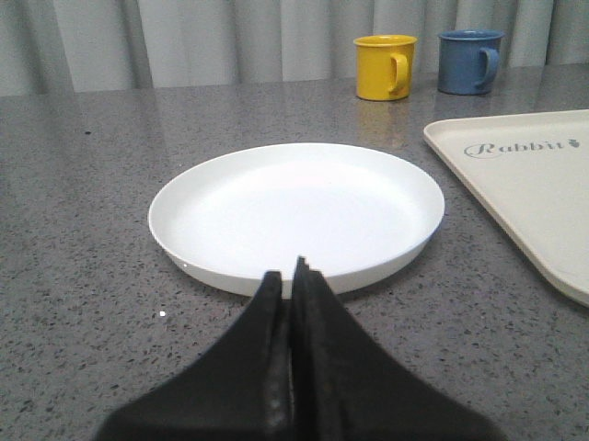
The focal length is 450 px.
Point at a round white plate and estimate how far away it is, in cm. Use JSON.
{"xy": [351, 209], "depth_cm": 31.2}
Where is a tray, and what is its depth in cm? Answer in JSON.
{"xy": [522, 164], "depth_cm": 35.4}
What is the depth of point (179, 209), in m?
0.30
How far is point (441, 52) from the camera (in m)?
0.58
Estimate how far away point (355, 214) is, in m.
0.30
